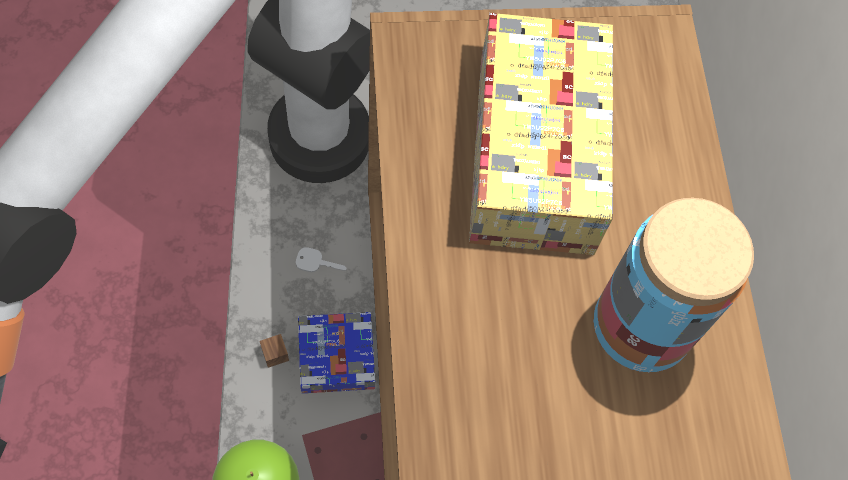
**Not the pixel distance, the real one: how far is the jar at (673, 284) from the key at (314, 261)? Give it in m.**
0.569

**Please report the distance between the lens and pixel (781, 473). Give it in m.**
0.742

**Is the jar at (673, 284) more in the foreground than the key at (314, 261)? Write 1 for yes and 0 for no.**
1

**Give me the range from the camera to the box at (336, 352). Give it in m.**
1.071

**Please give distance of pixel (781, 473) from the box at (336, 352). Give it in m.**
0.478

